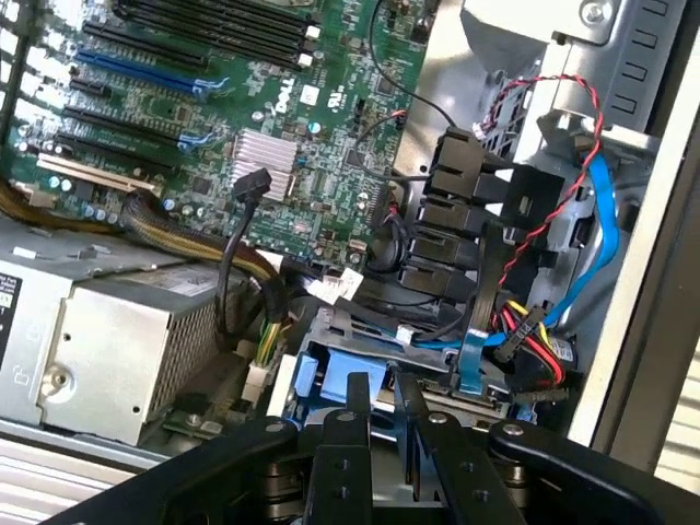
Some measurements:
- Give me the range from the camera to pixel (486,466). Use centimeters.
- 8.5cm, roughly.
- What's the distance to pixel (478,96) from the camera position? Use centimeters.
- Its depth is about 34.2cm.
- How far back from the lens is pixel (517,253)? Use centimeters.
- Pixel (517,253) sits about 22.9cm away.
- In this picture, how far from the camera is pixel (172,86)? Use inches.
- Looks like 12.6in.
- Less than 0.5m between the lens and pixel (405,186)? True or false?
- true
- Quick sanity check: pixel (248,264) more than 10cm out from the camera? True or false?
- true
